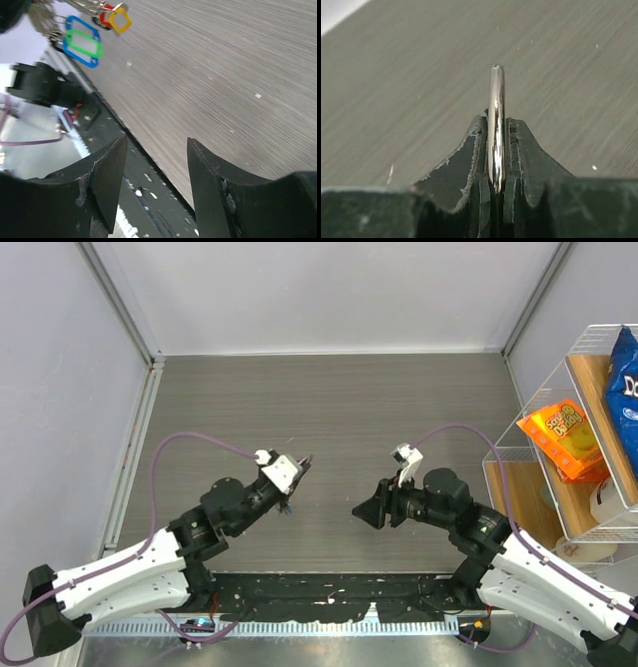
Q1. depth from camera for point (353, 55)
No need to be exact.
A1. 60 cm

Q2. Which one is deeper in the image, point (610, 7) or point (424, 221)?
A2. point (610, 7)

Q3. Work out how far point (424, 156) is from the camera's viewpoint. No need to be exact.
A3. 46 cm

Q4. What's the z-distance of point (402, 145) from the camera? No need to be exact.
A4. 47 cm

Q5. Find the real distance, not the image one, between point (424, 221) and point (569, 130). No need to be exact.
A5. 40 cm

